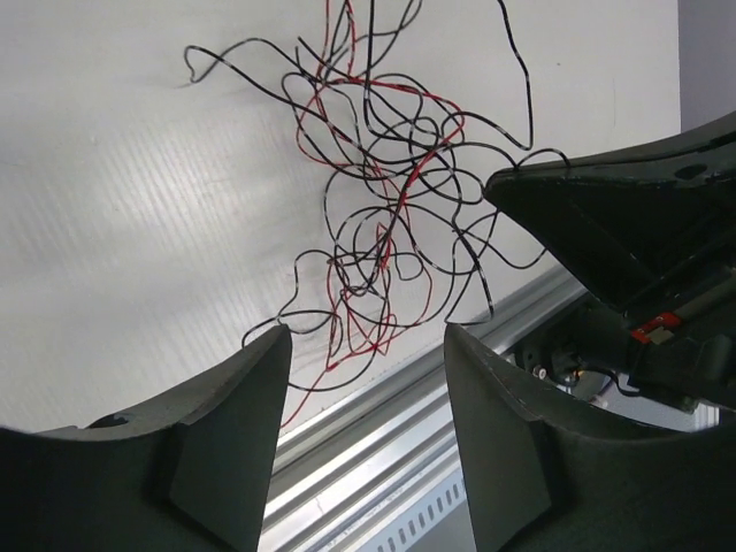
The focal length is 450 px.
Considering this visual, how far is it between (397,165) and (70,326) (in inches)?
8.95

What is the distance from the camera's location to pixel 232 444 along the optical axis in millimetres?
90

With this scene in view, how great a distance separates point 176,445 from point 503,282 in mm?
379

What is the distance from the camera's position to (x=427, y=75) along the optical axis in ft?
1.084

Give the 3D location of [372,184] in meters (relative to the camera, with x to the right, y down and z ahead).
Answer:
(0.001, -0.070, 0.319)

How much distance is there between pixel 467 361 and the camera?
0.118m

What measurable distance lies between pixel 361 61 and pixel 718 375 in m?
0.361

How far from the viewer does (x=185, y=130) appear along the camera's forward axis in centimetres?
24.9

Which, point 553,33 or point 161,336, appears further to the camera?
point 553,33

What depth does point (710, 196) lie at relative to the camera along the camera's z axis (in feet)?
0.520

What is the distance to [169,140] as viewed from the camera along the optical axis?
0.246m

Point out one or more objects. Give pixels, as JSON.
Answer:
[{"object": "wires", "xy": [385, 196]}]

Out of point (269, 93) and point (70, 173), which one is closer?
point (70, 173)

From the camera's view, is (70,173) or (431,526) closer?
(70,173)

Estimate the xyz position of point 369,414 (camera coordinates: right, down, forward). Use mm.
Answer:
(-1, 103, 354)

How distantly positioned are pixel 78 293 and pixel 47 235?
33 millimetres

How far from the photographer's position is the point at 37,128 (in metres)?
0.214

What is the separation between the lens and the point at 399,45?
0.314m
